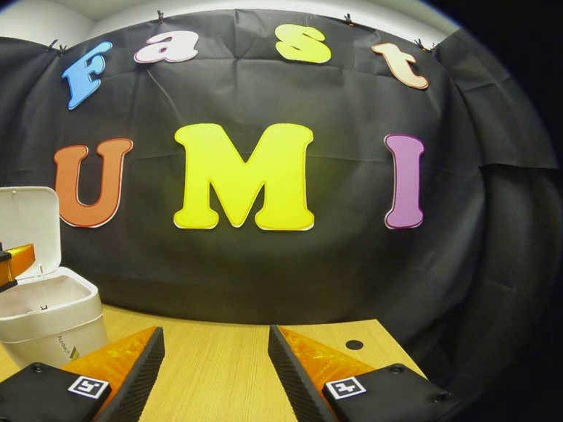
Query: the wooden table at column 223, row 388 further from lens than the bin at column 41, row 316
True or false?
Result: true
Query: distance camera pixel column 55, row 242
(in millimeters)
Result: 285
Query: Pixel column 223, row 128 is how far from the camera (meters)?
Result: 0.563
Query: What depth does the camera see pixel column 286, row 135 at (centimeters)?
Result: 57.3
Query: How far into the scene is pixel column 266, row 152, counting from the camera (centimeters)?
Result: 57.0
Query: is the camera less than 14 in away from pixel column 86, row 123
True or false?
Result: false
